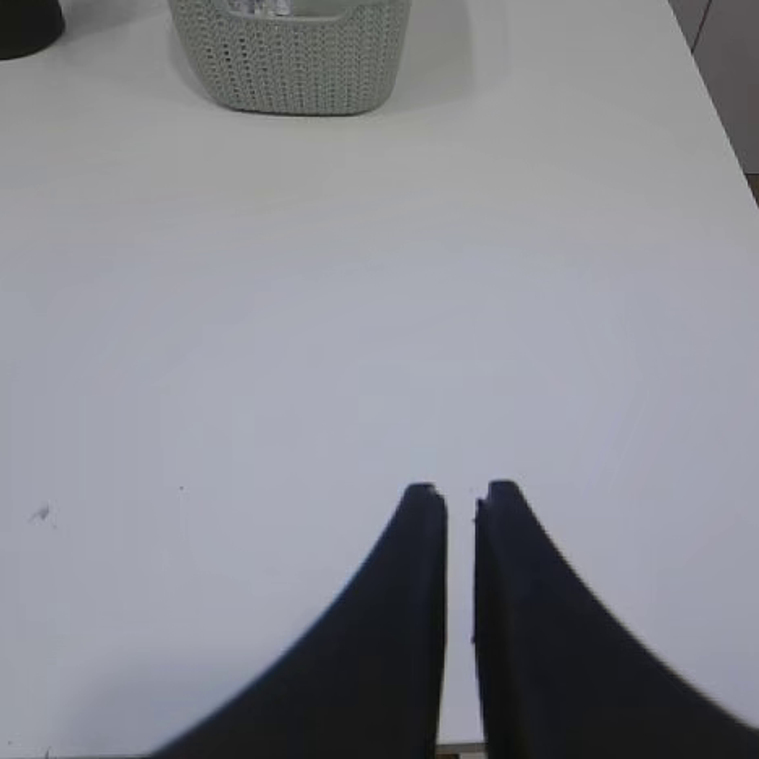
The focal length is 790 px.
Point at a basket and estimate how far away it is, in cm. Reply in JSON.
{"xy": [292, 54], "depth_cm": 48.6}
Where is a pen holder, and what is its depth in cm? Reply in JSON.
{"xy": [0, 21], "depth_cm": 52.6}
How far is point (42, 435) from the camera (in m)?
0.37
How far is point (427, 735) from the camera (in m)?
0.07
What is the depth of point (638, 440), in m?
0.40
